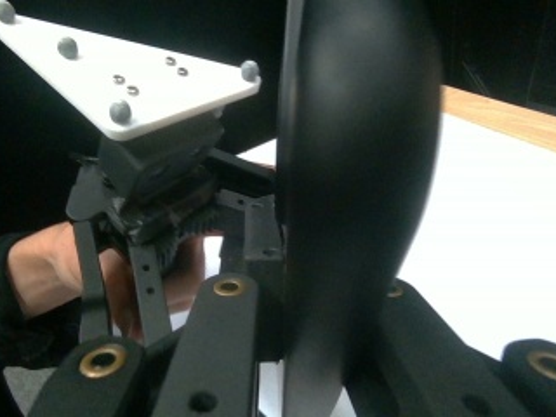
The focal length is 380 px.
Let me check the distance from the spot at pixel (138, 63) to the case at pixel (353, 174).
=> 124mm
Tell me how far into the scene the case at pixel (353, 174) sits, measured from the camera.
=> 40mm
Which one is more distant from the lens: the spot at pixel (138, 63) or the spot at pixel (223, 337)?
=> the spot at pixel (138, 63)
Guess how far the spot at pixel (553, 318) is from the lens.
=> 276mm
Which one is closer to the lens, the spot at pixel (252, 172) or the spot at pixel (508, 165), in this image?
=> the spot at pixel (252, 172)
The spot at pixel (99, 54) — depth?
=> 132mm
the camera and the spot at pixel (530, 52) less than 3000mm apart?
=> yes
